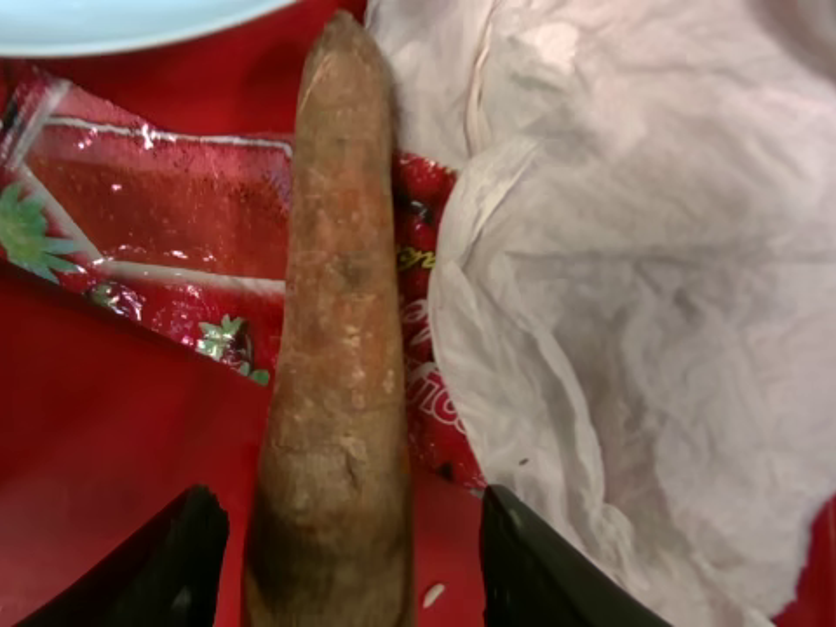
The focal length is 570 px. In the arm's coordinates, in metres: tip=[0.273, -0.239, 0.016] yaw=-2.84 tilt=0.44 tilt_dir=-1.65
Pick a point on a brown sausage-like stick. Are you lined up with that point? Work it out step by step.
Brown sausage-like stick: pixel (330, 566)
Spot straight below the gripper: (346, 515)
Offset right in the image ≈ -0.004 m
Offset up in the image ≈ -0.006 m
Image right, in the arm's axes = (cos(yaw), sin(yaw)) = (cos(-2.84), sin(-2.84)) = (-0.955, -0.297)
Image up, in the arm's axes = (-sin(yaw), cos(yaw)) = (0.297, -0.955)
Move = offset right * image right + offset up * image up = -0.004 * (-0.955, -0.297) + (-0.006) * (0.297, -0.955) = (0.002, 0.007) m
Goal = tip + move = (0.273, -0.239) + (0.002, 0.007) = (0.275, -0.232) m
Length of the move = sqrt(0.002^2 + 0.007^2) = 0.007 m
Lined up (within 0.02 m)? 0.007 < 0.02, so yes
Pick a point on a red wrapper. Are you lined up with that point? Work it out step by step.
Red wrapper: pixel (133, 209)
Spot straight below the gripper: (346, 515)
Offset right in the image ≈ -0.036 m
Offset up in the image ≈ 0.051 m
Image right, in the arm's axes = (cos(yaw), sin(yaw)) = (cos(-2.84), sin(-2.84)) = (-0.955, -0.297)
Image up, in the arm's axes = (-sin(yaw), cos(yaw)) = (0.297, -0.955)
Move = offset right * image right + offset up * image up = -0.036 * (-0.955, -0.297) + 0.051 * (0.297, -0.955) = (0.050, -0.038) m
Goal = tip + move = (0.273, -0.239) + (0.050, -0.038) = (0.323, -0.277) m
Length of the move = sqrt(0.050^2 + (-0.038)^2) = 0.063 m
Lined up (within 0.02 m)? 0.063 >= 0.02, so no
